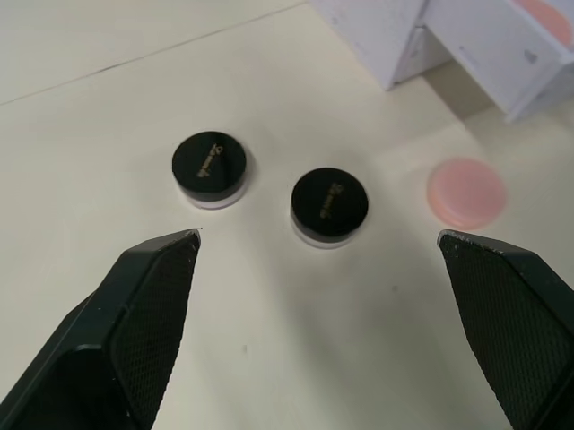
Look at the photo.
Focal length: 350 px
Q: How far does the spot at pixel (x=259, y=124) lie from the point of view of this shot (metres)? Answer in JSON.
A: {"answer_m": 0.300}
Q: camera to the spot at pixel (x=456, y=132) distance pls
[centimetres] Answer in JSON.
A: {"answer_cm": 29.9}
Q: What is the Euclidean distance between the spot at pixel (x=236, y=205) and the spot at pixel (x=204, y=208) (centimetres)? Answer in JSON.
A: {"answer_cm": 2.3}
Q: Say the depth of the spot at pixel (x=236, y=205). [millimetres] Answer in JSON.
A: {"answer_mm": 268}
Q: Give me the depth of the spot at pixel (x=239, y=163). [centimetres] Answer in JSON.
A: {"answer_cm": 25.8}
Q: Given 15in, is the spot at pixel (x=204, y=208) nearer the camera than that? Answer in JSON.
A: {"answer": true}
